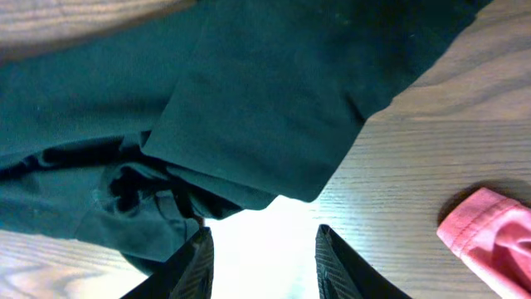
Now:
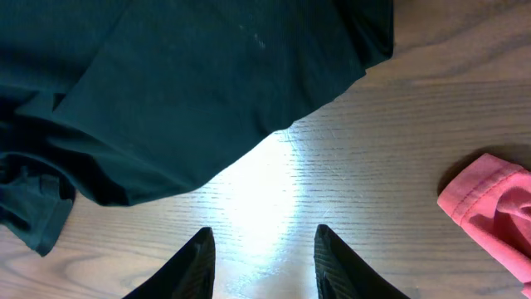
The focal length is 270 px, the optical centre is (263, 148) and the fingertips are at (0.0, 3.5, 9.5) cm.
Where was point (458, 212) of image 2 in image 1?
[457, 244]
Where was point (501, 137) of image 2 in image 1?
[497, 172]
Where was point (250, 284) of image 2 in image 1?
out of view
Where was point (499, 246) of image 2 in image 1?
[498, 278]
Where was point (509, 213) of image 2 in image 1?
[507, 246]
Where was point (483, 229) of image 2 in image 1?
[482, 262]
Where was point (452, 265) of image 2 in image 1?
[452, 295]
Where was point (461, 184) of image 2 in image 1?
[460, 216]
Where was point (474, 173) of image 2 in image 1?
[472, 206]
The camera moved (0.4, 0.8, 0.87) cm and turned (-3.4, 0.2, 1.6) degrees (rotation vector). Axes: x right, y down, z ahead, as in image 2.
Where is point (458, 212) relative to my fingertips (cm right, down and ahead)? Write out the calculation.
Match in image 1: (457, 244)
Lens distortion: small
With the camera's turn undone = (457, 244) rotated by (3.4, -0.2, -1.6) degrees = (454, 221)
Parallax in y = 221 - 212 = 9 px, too small to triangulate
Estimated depth ~ 17.5 cm
Right of the camera ~ 12.8 cm
Down from the camera ~ 4.2 cm
From the fingertips = (right, down, depth) - fingertips = (12.8, 4.2, 17.5) - (0.0, 3.5, 9.5) = (12.8, 0.7, 8.0) cm
Between the fingers? no
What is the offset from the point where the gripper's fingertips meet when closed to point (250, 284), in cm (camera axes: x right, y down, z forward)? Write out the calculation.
Match in image 1: out of view, so can't triangulate
Estimated depth ~ 27.7 cm
Right of the camera ~ -1.2 cm
Down from the camera ~ 14.1 cm
From the fingertips = (right, down, depth) - fingertips = (-1.2, 14.1, 27.7) - (0.0, 3.5, 9.5) = (-1.2, 10.6, 18.2) cm
Between the fingers? no
